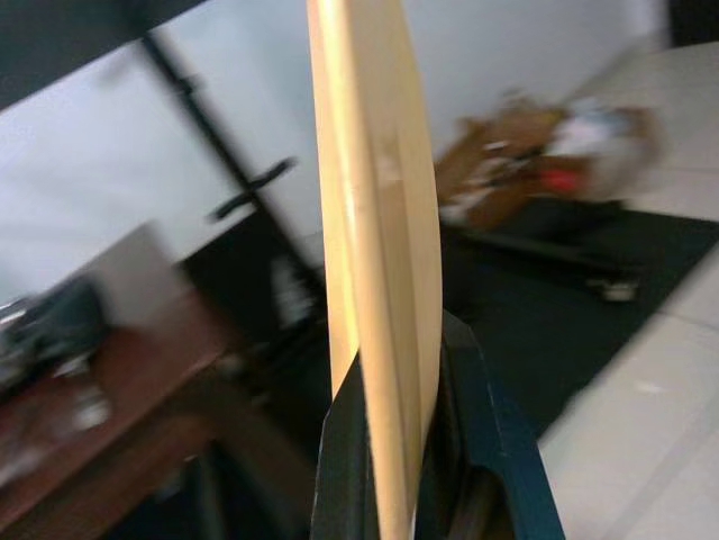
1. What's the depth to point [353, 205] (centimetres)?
6.1
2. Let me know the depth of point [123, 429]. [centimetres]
36.1
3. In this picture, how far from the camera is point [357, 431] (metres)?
0.070
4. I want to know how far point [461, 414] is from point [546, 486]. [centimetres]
1.5
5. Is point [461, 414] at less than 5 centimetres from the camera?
No.
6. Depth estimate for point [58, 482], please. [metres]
0.351
